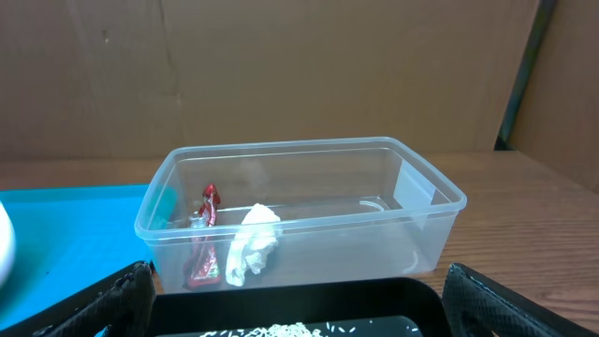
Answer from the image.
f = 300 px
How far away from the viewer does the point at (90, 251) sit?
36.7 cm or so.
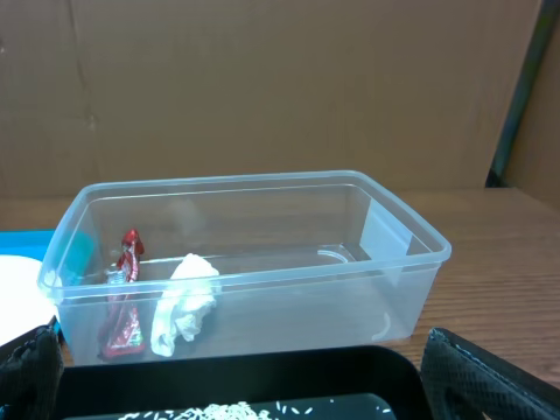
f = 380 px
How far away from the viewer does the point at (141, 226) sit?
41.8 cm or so.
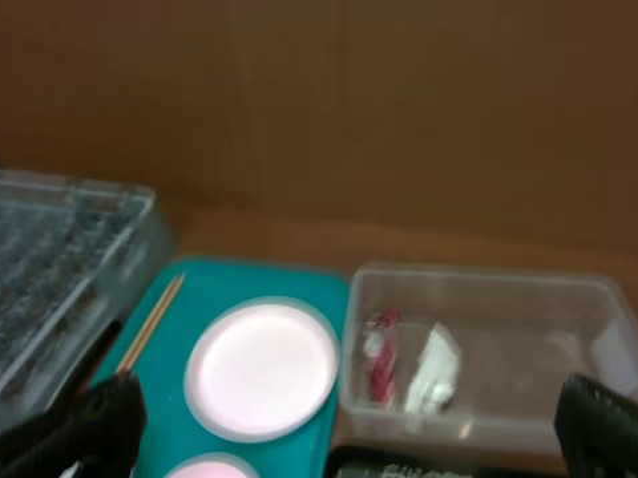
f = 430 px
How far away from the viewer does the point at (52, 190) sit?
72.1 cm or so.
